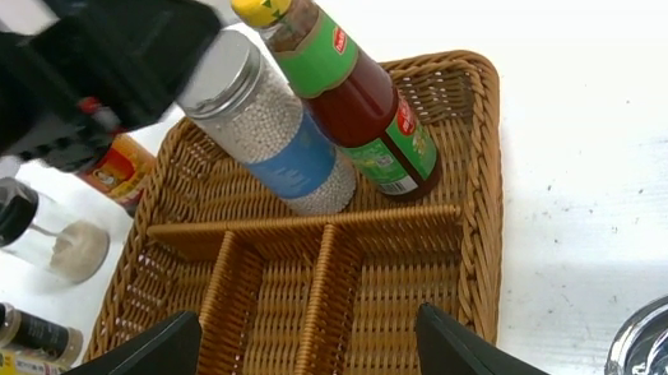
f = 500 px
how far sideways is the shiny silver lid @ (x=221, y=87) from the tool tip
5.1 centimetres left
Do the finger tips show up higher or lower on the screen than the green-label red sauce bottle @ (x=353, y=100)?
lower
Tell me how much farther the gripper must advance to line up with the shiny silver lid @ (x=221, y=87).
around 16.9 centimetres
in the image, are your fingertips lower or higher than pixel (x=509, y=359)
higher
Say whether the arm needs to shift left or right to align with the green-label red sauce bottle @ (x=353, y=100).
right
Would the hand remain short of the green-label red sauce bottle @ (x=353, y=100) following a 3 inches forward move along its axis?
yep
